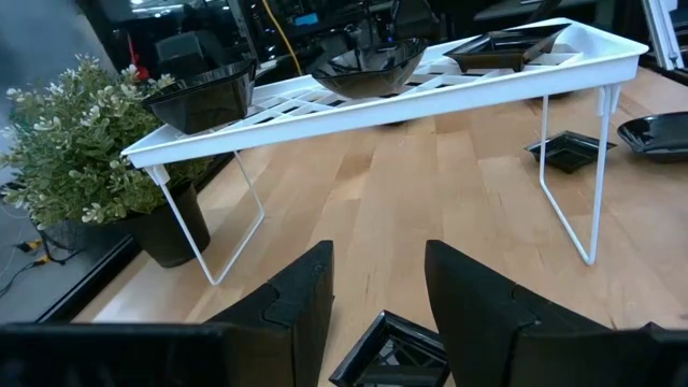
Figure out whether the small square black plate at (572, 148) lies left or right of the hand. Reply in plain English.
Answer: Pretty sure it's right.
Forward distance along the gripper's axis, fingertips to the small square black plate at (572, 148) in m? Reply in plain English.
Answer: 0.263 metres along the approach axis.
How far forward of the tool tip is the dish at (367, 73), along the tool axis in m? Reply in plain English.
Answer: Roughly 0.139 metres ahead of the tips.
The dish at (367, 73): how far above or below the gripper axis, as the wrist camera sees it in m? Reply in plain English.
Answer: Nudge it 0.054 metres up.
